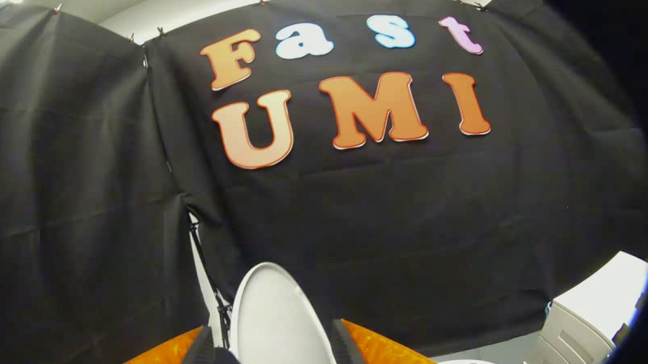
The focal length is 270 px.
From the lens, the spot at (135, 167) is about 88.7 centimeters away.
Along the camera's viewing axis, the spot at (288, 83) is 107.6 centimeters out.
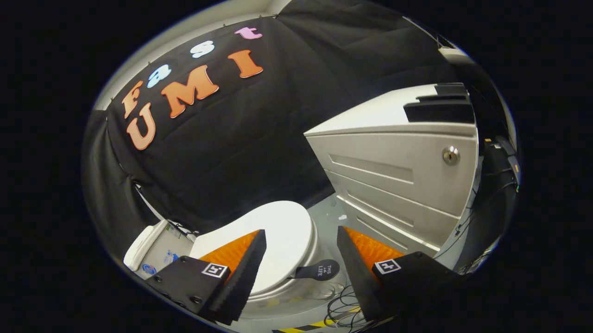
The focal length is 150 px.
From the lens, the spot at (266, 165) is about 109.3 centimeters away.
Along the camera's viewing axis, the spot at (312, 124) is 104.6 centimeters out.
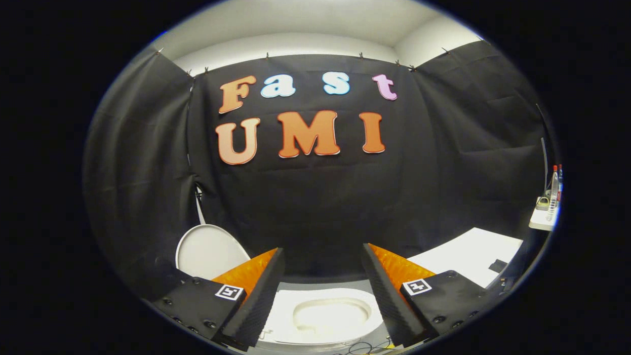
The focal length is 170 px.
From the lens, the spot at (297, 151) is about 105.8 centimeters away.
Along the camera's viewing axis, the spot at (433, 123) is 103.7 centimeters out.
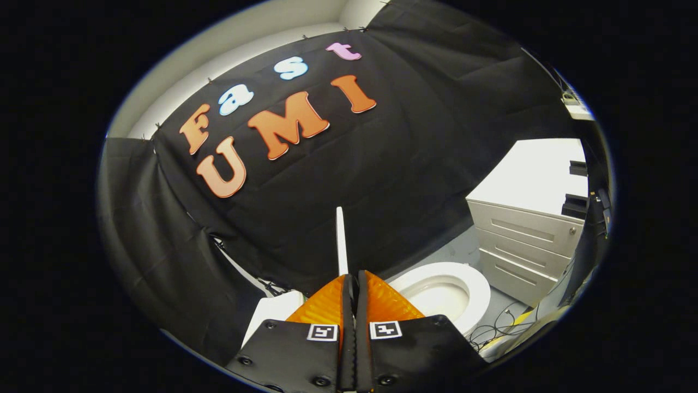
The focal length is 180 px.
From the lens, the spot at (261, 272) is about 118.9 centimeters away.
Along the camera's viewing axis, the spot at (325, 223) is 108.2 centimeters out.
